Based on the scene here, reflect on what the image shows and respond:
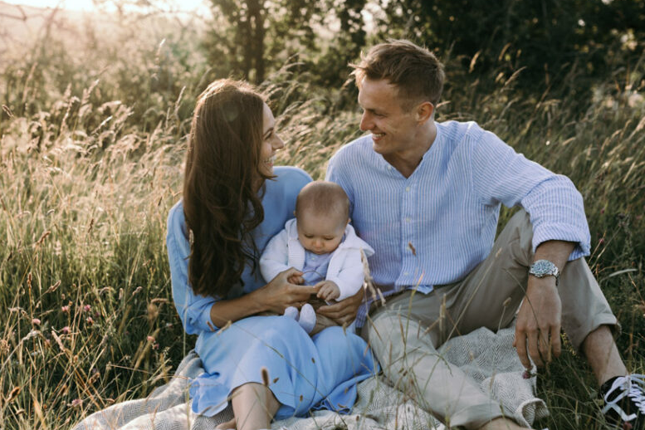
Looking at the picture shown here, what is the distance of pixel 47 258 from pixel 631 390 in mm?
2757

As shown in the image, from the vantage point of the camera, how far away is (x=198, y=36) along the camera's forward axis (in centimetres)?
1045

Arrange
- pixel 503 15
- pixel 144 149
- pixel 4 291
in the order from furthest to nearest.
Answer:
1. pixel 503 15
2. pixel 144 149
3. pixel 4 291

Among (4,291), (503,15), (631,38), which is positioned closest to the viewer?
(4,291)

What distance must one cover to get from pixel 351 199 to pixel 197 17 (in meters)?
7.74

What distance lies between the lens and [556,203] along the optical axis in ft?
8.84

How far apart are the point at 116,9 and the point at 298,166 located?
23.9ft

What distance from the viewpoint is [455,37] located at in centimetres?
898

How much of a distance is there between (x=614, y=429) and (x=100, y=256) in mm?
2574

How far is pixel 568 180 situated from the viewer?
2.79 metres

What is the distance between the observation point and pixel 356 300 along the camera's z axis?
9.71 ft

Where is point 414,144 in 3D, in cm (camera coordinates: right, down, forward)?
(40, -31, 307)

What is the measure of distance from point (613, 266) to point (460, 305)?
44.2 inches

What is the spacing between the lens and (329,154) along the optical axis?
4.92 m

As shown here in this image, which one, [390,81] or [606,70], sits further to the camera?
[606,70]

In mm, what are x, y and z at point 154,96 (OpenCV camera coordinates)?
(-2132, -1504, 8777)

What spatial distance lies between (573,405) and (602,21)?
8486mm

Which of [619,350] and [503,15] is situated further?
[503,15]

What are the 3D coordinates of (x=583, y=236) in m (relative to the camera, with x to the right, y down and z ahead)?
(0.97, 0.08, 2.61)

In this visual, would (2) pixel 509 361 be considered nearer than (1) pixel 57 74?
Yes

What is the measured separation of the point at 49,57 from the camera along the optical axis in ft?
32.2

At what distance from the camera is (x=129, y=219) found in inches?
155

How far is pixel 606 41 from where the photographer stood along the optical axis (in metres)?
9.93
